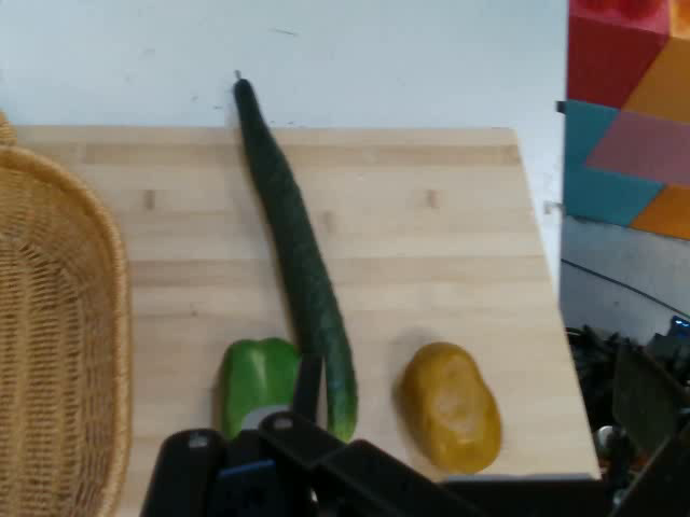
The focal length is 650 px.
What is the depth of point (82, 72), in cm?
64.9
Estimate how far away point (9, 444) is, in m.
0.456
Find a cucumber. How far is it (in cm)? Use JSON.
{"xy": [317, 320], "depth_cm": 48.6}
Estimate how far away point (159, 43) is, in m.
0.674
